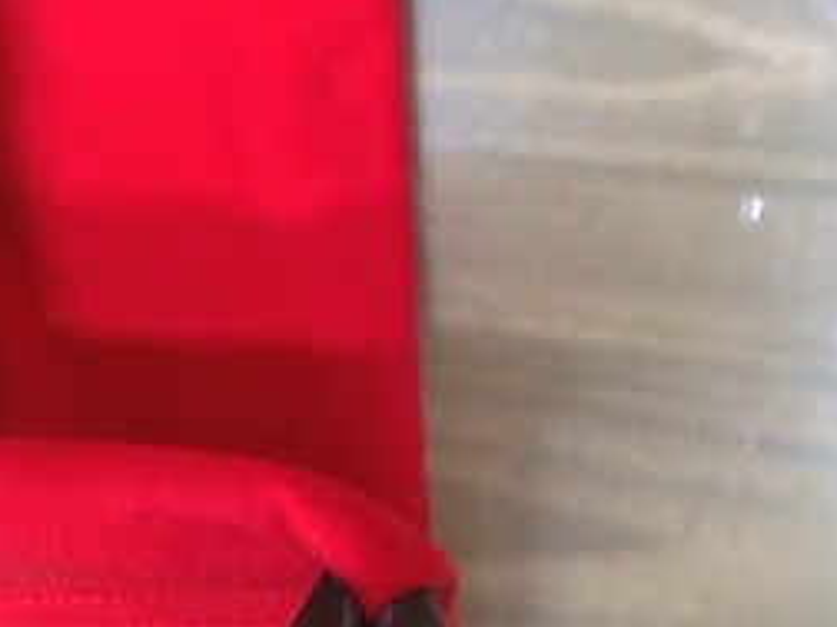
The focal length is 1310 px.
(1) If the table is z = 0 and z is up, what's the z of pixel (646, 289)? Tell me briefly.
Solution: Its height is 0 mm.
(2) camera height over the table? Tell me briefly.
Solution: The camera is at 177 mm.
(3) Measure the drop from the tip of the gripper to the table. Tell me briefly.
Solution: I'd estimate 53 mm.
